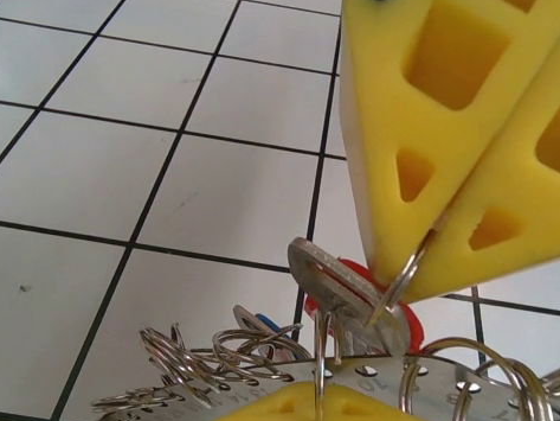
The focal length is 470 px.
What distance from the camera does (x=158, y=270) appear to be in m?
0.261

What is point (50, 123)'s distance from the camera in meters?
0.333

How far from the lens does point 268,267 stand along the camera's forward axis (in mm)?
267

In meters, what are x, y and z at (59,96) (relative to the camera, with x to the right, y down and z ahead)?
(-0.158, -0.081, 0.352)

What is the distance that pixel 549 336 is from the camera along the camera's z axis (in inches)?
9.74

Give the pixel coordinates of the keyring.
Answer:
(445, 383)

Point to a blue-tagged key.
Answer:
(262, 319)

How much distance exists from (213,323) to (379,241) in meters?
0.196

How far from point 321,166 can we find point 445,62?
0.860 feet

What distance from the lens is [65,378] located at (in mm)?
220

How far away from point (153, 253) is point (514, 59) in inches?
9.46

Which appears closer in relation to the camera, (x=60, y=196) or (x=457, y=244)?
(x=457, y=244)

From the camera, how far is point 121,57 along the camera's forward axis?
0.389 metres

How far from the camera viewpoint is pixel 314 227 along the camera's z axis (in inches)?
11.35

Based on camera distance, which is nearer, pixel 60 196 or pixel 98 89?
pixel 60 196

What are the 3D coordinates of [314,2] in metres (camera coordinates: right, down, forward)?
(0.035, -0.206, 0.475)

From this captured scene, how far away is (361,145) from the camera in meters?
0.061

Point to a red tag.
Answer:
(416, 336)

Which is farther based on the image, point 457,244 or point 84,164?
point 84,164

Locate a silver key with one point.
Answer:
(333, 281)

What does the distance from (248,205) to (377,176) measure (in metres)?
0.239
